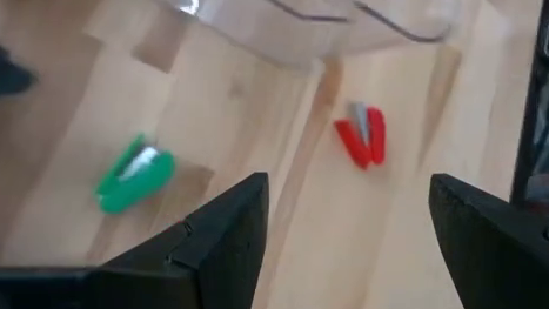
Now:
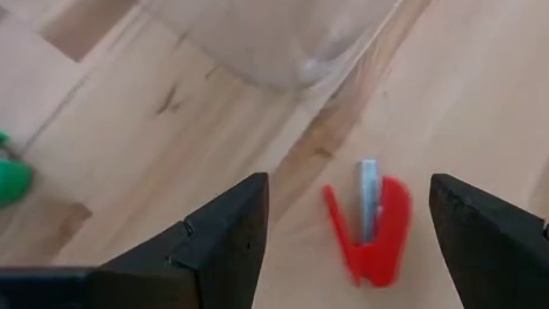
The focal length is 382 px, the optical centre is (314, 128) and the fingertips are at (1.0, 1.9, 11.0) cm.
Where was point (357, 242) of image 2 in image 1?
[361, 144]
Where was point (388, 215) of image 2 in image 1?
[374, 127]
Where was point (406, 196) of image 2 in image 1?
[382, 115]
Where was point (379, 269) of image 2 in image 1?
[376, 156]
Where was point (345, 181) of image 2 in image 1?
[344, 115]
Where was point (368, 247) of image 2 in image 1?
[368, 146]
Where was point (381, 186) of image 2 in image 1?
[367, 113]
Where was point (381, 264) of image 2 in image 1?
[377, 153]
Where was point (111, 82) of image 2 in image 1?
[194, 83]
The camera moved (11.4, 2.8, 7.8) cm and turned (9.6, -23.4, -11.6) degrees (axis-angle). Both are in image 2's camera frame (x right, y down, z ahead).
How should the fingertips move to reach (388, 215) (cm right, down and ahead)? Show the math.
Match in image 1: (374, 127)
Lens distortion: small
Corrected for the turn = (374, 127) rotated by (-9.6, 23.4, 11.6) degrees = (549, 230)
Disparity in x = 549 − 388 = 161 px
Pixels from centre = 549 − 314 = 235 px
Depth = (focal length × move right − pixels from centre × move ahead) / disparity = (382 × 11.4 − 235 × 7.8) / 161 = (4354.8 − 1833) / 161 = 2521.8 / 161 = 15.7 cm
Right of the camera = (x − centre x) × depth / focal length = (388 − 314) × 15.7 / 382 = 3.0 cm
Down from the camera = (y − centre y) × depth / focal length = (215 − 128) × 15.7 / 382 = 3.6 cm
From the fingertips = (right, down, depth) − fingertips = (3.0, 3.6, 15.7) − (1.0, 1.9, 11.0) = (2.0, 1.7, 4.7) cm
Between the fingers? no
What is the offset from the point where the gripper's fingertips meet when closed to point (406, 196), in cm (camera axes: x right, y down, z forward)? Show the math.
Match in image 1: (382, 115)
Lens distortion: small
Corrected for the turn = (382, 115) rotated by (-9.6, 23.4, 11.6) degrees = (562, 218)
Disparity in x = 562 − 406 = 156 px
Pixels from centre = 562 − 314 = 248 px
Depth = (focal length × move right − pixels from centre × move ahead) / disparity = (382 × 11.4 − 248 × 7.8) / 156 = (4354.8 − 1934.4) / 156 = 2420.4 / 156 = 15.5 cm
Right of the camera = (x − centre x) × depth / focal length = (406 − 314) × 15.5 / 382 = 3.7 cm
Down from the camera = (y − centre y) × depth / focal length = (196 − 128) × 15.5 / 382 = 2.8 cm
From the fingertips = (right, down, depth) − fingertips = (3.7, 2.8, 15.5) − (1.0, 1.9, 11.0) = (2.7, 0.9, 4.5) cm
Between the fingers? no
